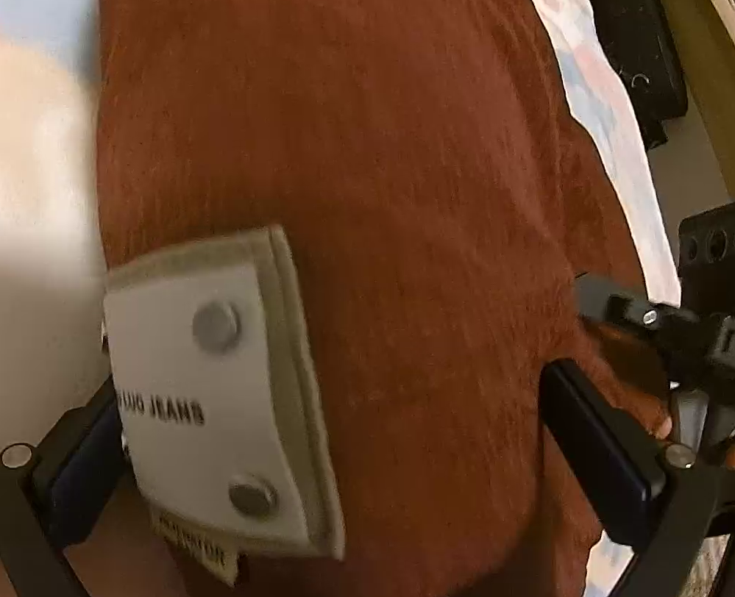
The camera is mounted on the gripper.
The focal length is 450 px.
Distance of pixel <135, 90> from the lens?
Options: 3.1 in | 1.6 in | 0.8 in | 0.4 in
3.1 in

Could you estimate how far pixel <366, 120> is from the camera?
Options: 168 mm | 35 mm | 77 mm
77 mm

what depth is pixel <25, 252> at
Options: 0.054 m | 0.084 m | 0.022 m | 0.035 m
0.084 m

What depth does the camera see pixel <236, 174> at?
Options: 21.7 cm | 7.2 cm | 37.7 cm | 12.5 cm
7.2 cm

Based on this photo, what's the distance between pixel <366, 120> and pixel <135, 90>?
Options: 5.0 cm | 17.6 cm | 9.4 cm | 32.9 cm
5.0 cm

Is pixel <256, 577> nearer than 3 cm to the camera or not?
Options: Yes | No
No

